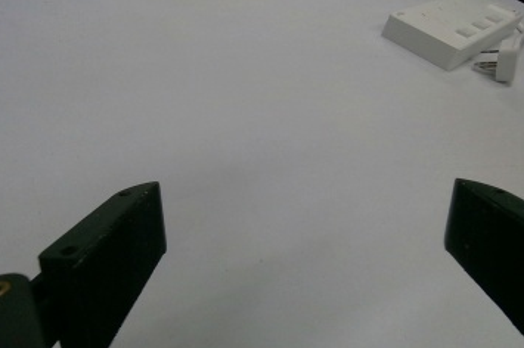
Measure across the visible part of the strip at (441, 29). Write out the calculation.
Real size ≈ 13.3 cm
Edge pixels: (388, 18), (521, 47)
Size in pixels = √((521 − 388)² + (47 − 18)²) = 136 px
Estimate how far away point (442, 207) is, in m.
0.199
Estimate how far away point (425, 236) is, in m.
0.182
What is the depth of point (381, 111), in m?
0.261
